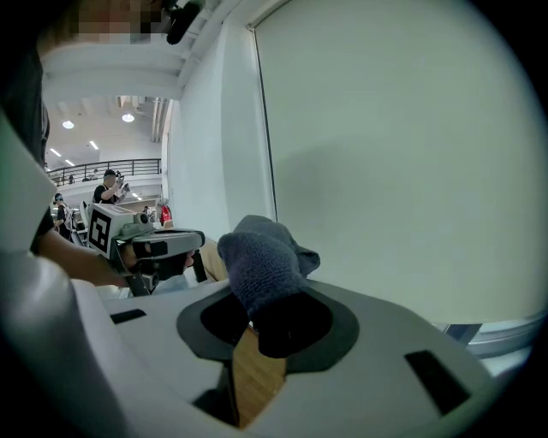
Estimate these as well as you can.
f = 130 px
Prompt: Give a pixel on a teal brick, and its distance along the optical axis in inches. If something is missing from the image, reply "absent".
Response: absent

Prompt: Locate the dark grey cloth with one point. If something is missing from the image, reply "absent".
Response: (261,256)

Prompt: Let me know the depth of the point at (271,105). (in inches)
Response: The depth is 20.1 inches.

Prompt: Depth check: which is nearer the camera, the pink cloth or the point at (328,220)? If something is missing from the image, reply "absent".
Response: absent

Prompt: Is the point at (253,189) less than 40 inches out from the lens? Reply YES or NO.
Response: YES.

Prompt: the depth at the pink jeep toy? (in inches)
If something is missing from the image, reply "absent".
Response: absent

